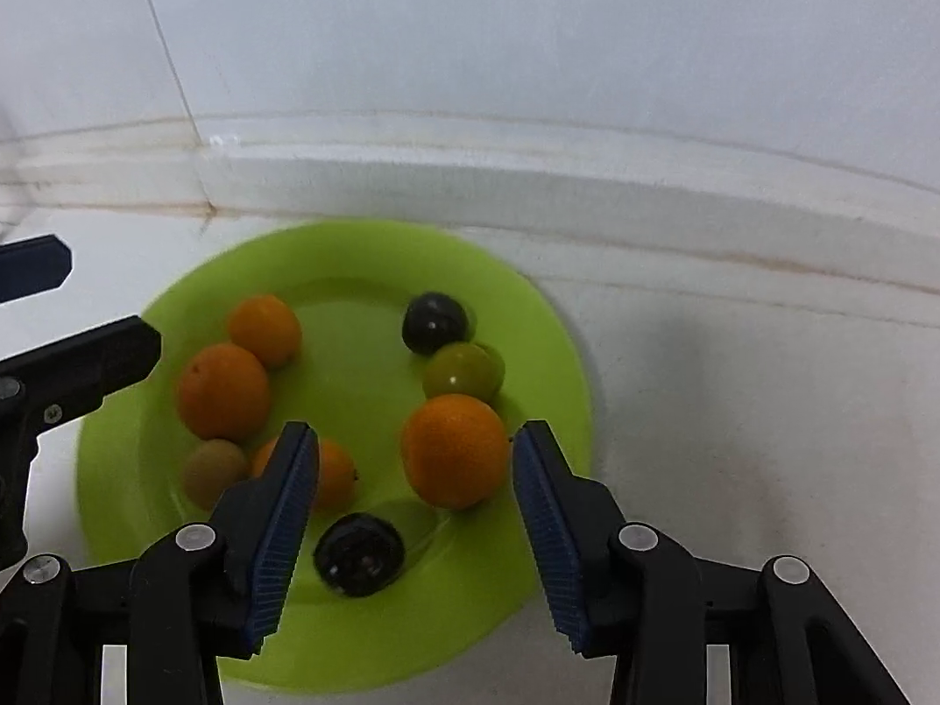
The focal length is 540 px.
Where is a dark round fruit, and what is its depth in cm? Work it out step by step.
Location: (434, 323)
Endpoints: (401, 335), (464, 308)
Span in the image = sqrt((464 - 401)^2 + (335 - 308)^2) = 69 px
True span ≈ 2.9 cm
Distance = focal length * true span / span in the image = 540 * 2.9 / 69 = 22.7 cm
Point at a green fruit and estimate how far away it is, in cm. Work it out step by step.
Location: (461, 371)
Endpoints: (423, 368), (505, 374)
Span in the image = sqrt((505 - 423)^2 + (374 - 368)^2) = 82 px
True span ≈ 3.2 cm
Distance = focal length * true span / span in the image = 540 * 3.2 / 82 = 21.1 cm
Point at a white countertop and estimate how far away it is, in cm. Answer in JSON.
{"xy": [802, 441], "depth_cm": 18.7}
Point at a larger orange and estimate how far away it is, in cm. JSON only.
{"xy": [454, 450], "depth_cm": 17.0}
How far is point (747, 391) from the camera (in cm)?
20.9
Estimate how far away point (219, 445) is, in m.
0.190
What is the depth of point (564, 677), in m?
0.145
